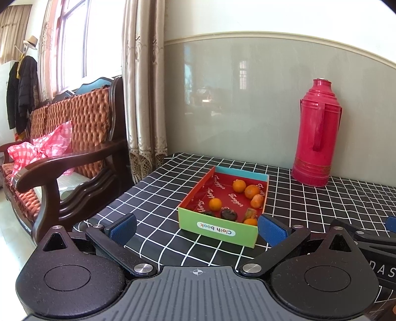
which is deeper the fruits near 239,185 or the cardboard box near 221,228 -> the fruits
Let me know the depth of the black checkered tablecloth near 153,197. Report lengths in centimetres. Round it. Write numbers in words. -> forty-nine centimetres
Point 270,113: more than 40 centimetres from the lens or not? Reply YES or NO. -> YES
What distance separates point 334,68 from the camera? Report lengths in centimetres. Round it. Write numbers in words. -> forty-seven centimetres
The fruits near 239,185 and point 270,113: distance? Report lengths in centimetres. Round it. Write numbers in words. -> thirty-four centimetres
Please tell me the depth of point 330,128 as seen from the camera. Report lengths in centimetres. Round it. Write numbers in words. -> forty-five centimetres
